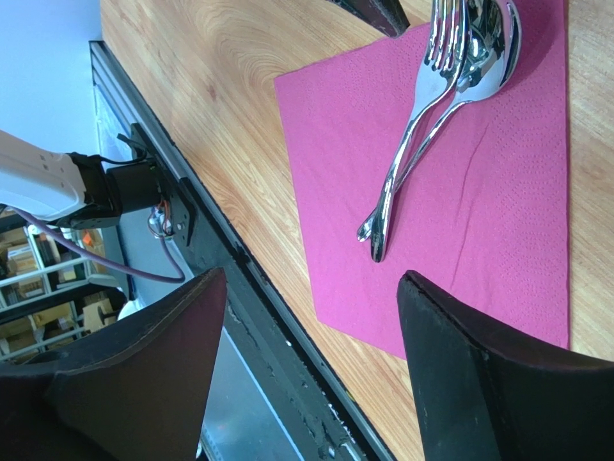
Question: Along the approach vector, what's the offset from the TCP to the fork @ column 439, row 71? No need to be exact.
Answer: Approximately 10 cm.

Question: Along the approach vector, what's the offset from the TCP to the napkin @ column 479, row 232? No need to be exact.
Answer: Approximately 5 cm.

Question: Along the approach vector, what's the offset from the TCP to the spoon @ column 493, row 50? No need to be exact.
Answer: Approximately 8 cm.

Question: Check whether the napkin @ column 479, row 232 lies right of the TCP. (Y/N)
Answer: Y.

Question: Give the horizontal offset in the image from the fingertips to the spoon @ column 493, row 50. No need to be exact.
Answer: Right by 7 cm.

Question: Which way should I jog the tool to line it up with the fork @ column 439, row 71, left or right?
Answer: Right.

